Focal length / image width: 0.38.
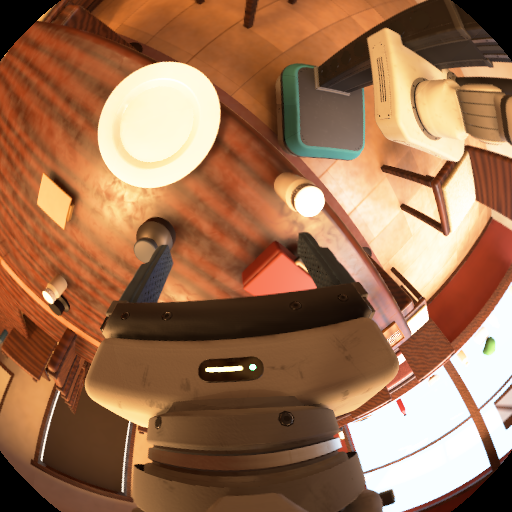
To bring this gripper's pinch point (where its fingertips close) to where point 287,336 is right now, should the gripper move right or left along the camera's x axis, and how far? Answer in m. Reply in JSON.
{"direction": "right", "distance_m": 0.029}

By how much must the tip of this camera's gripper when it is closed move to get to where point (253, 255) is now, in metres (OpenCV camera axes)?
(0.013, 0.006, 0.285)

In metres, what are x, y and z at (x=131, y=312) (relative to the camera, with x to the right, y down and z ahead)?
(-0.053, 0.024, 0.069)

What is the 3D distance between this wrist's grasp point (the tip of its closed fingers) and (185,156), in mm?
253

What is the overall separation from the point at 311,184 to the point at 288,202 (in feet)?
0.15

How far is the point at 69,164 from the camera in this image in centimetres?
26.7

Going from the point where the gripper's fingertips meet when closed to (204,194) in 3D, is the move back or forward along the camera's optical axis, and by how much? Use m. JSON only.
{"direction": "forward", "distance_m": 0.201}

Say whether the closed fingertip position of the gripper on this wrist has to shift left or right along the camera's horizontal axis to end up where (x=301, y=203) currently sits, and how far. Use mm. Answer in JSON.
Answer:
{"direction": "right", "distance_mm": 83}

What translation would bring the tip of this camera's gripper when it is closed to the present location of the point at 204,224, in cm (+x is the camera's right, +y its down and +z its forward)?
(-9.0, -6.0, 23.4)

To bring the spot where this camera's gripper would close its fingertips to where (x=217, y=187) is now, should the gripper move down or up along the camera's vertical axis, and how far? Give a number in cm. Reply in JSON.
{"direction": "up", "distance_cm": 12.8}

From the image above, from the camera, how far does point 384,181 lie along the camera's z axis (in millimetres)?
1132

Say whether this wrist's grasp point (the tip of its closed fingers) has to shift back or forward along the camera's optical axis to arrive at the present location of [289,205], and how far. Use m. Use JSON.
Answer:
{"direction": "forward", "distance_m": 0.130}

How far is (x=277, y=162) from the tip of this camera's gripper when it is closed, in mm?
263

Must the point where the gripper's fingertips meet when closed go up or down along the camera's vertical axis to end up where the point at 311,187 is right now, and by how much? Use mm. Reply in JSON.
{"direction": "up", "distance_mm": 88}

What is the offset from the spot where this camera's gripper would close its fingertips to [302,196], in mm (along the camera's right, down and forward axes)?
(84, -76, 94)

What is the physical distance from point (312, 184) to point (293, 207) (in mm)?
45

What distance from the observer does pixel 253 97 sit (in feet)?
2.69

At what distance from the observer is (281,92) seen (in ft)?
2.23

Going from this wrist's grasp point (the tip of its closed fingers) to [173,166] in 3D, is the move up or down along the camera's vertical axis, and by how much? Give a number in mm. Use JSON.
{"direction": "up", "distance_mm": 160}

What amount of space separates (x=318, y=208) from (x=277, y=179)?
122 millimetres
